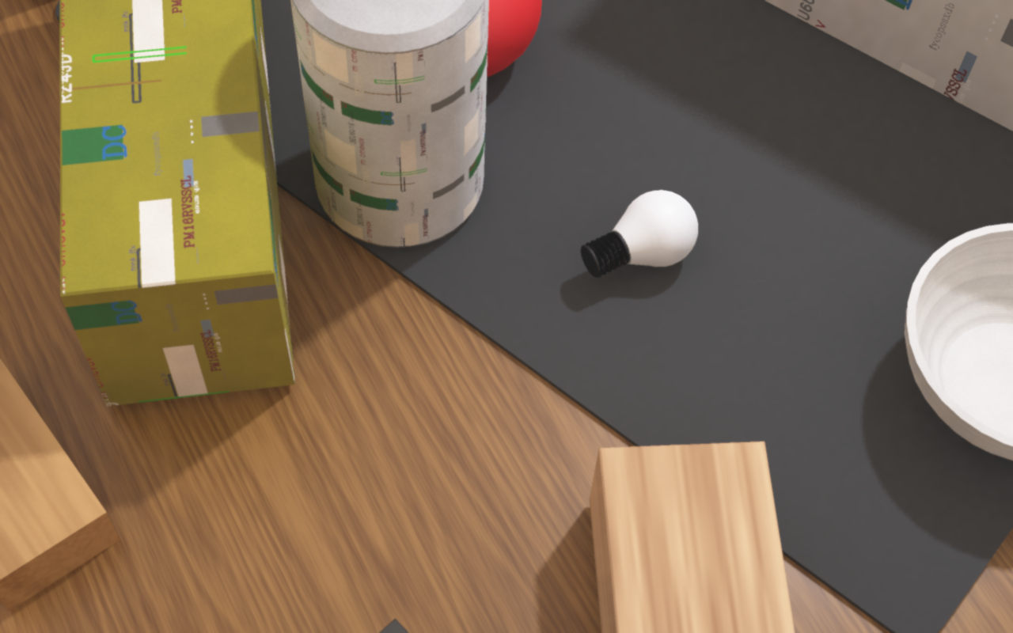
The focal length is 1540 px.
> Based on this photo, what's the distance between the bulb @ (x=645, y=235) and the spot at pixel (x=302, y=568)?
174 mm.
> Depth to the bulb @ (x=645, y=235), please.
571 mm.
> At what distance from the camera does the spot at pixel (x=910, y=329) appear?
538 mm.
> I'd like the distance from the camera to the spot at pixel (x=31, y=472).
518 mm.
